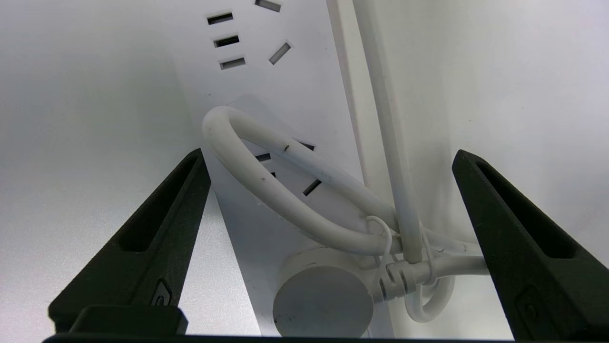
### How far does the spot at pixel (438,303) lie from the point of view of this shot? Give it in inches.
That's 5.7in.

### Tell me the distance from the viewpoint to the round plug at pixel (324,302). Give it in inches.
Looks like 3.8in.

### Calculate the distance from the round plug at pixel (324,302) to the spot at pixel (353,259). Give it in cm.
Estimated: 1.6cm.

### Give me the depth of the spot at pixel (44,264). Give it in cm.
The spot at pixel (44,264) sits about 13.0cm away.

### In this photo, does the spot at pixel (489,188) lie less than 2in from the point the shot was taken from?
no

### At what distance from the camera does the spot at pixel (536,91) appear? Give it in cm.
Around 13.7cm.

